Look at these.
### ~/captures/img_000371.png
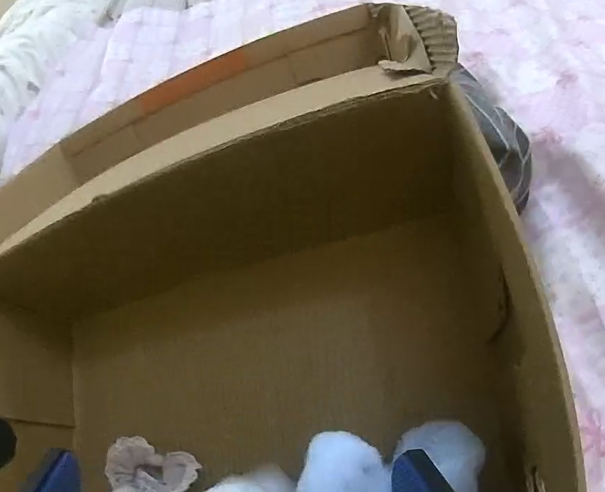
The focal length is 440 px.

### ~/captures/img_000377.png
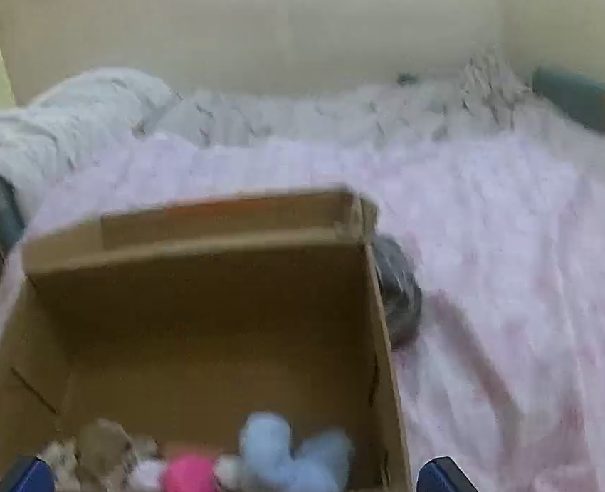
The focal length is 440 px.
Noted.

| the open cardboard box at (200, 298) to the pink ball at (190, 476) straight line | 14.7 cm |
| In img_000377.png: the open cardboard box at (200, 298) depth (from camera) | 34.8 cm |
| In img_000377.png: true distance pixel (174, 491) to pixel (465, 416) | 23.3 cm |
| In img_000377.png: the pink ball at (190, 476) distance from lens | 24.6 cm |
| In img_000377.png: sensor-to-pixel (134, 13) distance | 148.4 cm |
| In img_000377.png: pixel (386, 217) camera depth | 63.7 cm |
